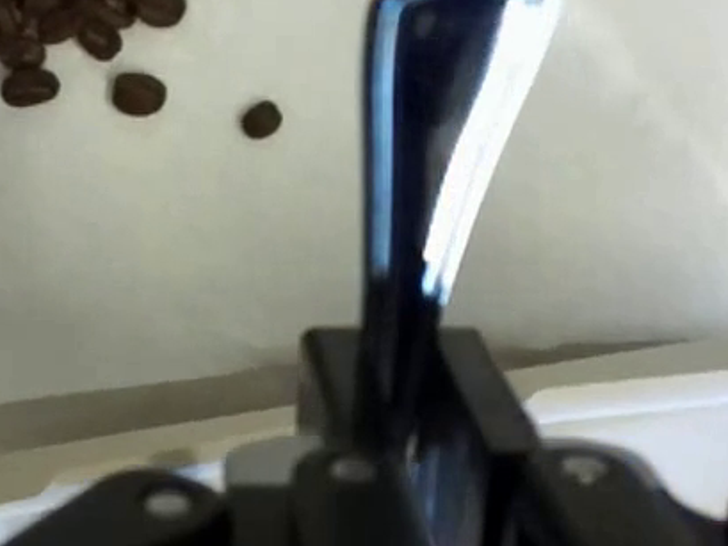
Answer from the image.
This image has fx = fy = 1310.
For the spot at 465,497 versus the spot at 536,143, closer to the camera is the spot at 465,497.
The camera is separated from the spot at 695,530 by 130 millimeters.
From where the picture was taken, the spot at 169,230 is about 290 millimeters away.
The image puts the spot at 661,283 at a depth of 306 millimeters.
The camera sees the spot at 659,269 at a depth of 305 millimeters.
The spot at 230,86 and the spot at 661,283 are 106 millimeters apart.
